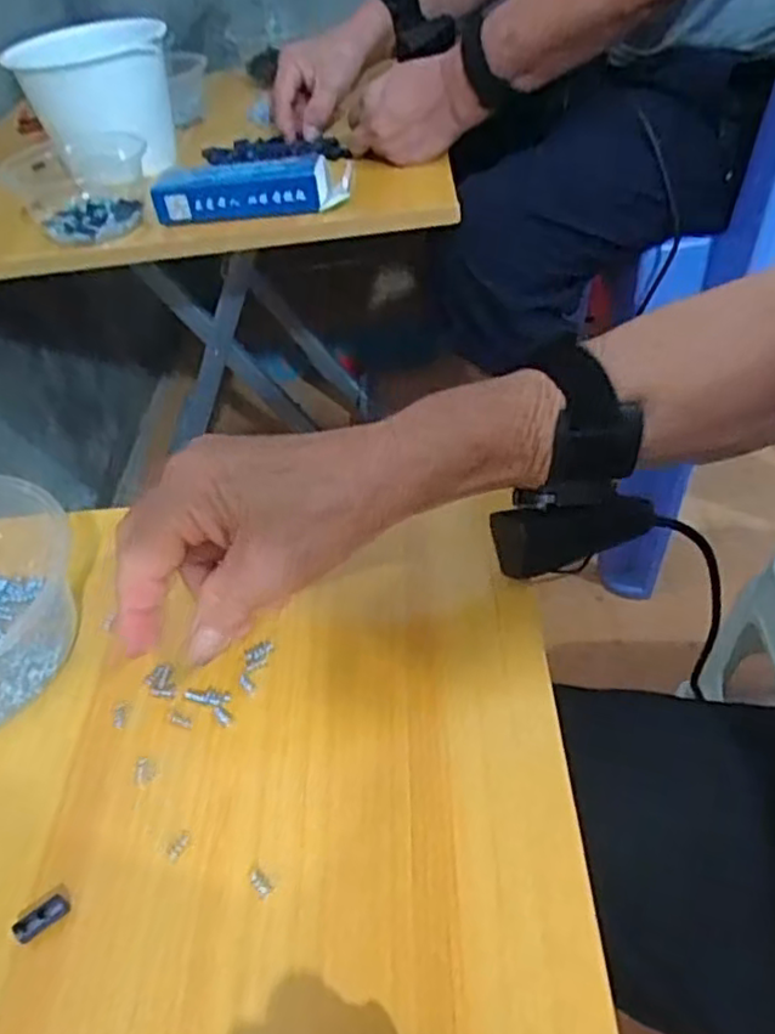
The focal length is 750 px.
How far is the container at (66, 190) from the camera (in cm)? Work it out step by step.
Endpoints: (1, 178), (150, 178)
Actual size ≈ 14.2 cm
Size in pixels = 150 − 1 = 149 px
Depth = focal length × actual size / size in pixels = 750 × 14.2 / 149 = 71.5 cm
